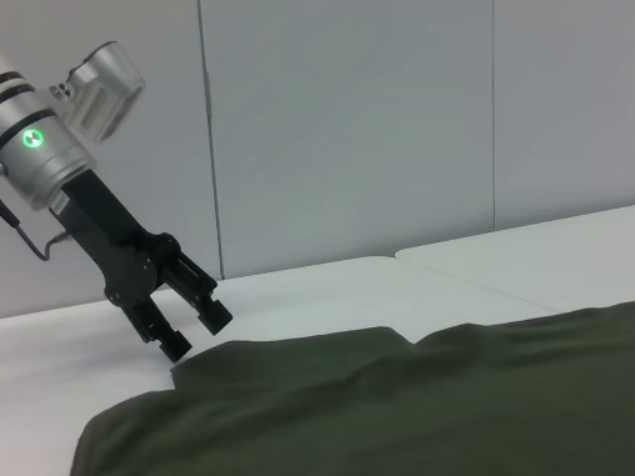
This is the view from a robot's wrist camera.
If you measured straight from the point at [611, 265] to the pale wall near [406, 78] with a ruler, what would you get?
A: 0.962m
B: 1.674m
C: 0.318m
D: 0.553m

C

Which one is deeper in the image, the pale wall near [406, 78] or the point at [590, 146]?
A: the pale wall near [406, 78]
B: the point at [590, 146]

B

i need the depth for the point at [89, 21]
A: 0.359m
B: 0.735m
C: 0.176m

B

I need to know which is nearer the camera, the point at [520, 73] or the point at [611, 265].
A: the point at [520, 73]
B: the point at [611, 265]

B

Report the depth value at the point at [576, 245].
A: 1.660m
B: 0.908m
C: 3.037m

B

How far is the point at [364, 164] from me, looking through this camera?
A: 0.907m
B: 0.442m
C: 1.865m

A

